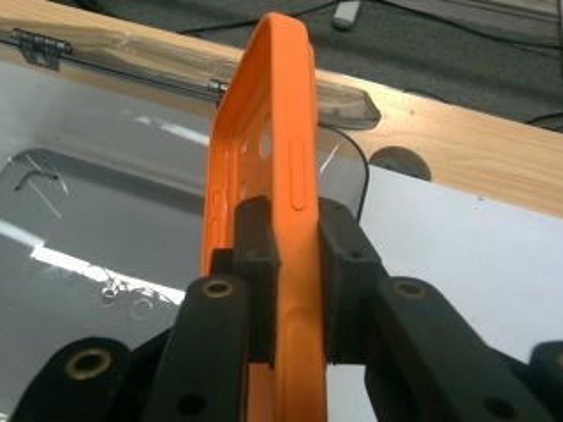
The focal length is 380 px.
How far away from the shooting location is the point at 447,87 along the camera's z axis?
49.64 inches

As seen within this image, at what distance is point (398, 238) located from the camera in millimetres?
258

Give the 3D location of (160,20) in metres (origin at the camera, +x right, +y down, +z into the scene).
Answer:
(-0.428, -0.678, 1.321)

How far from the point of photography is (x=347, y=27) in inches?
52.25

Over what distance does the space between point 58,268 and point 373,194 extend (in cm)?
21.1

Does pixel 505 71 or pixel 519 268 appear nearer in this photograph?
pixel 519 268

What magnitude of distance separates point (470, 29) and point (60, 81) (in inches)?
58.72

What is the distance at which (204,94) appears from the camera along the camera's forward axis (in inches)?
6.99

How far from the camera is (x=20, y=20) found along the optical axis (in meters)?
0.347

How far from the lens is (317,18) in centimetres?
135.0

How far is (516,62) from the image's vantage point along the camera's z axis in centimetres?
133.9

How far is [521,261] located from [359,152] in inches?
6.57

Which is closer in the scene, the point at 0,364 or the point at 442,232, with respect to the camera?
the point at 0,364

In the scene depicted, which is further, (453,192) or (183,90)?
(453,192)

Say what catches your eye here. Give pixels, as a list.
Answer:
- clear plastic box (13,218)
- orange phone case (273,167)

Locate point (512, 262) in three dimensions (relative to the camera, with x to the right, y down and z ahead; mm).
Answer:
(149, 34, 258)

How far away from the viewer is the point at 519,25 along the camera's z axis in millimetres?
1427

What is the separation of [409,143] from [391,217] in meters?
0.087
